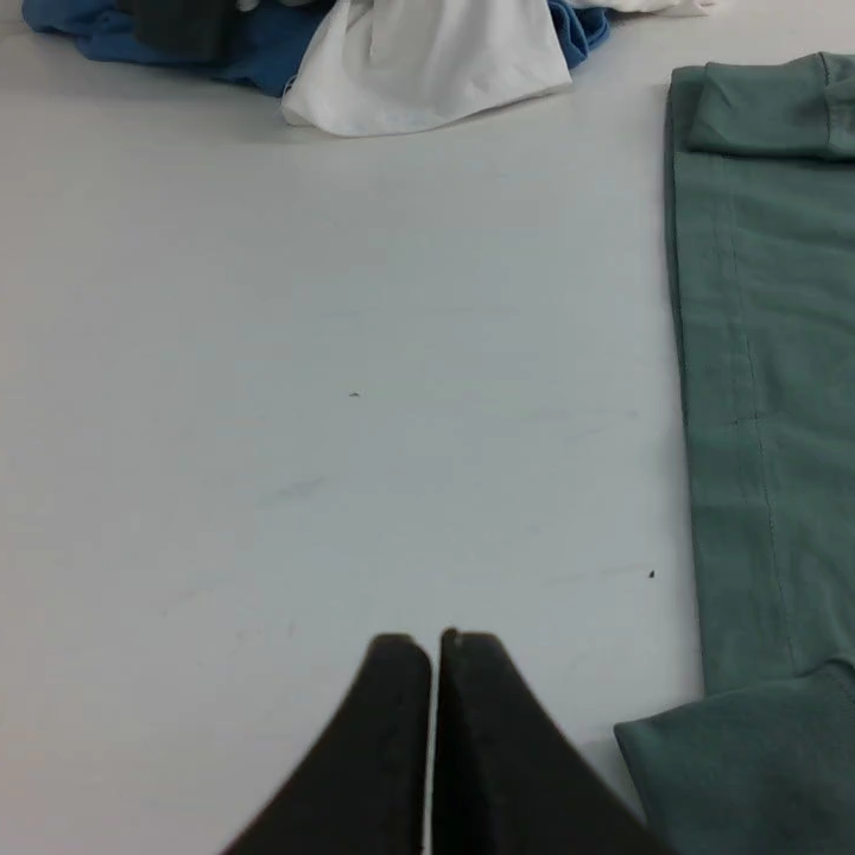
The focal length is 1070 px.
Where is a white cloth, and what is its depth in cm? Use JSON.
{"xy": [413, 63], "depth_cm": 55.1}
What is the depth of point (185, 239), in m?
0.480
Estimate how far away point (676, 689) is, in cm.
26.4
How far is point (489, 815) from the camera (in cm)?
7.9
